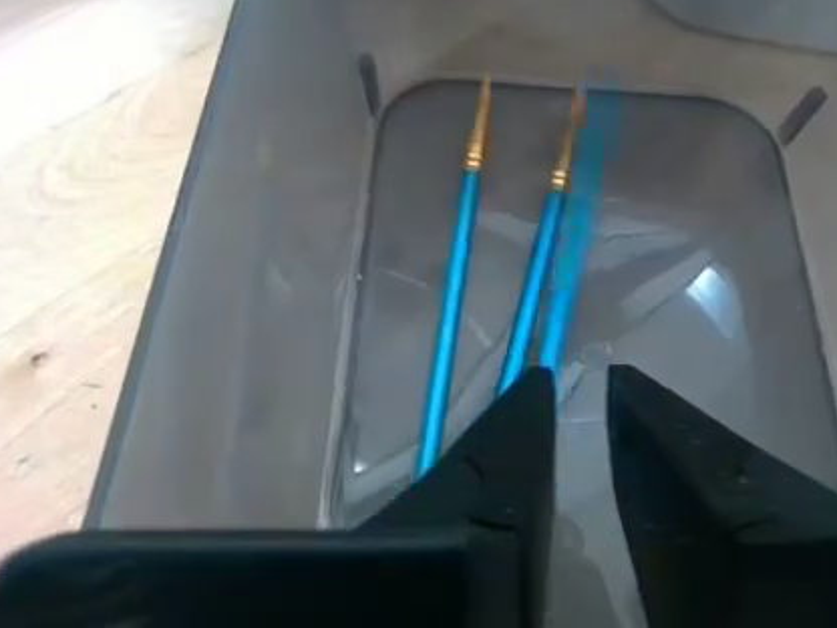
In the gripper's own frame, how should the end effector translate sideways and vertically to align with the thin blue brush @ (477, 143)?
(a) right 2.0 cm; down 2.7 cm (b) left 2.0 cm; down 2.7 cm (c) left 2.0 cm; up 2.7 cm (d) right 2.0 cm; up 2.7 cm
c
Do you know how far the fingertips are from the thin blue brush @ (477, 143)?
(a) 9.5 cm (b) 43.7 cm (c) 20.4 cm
a
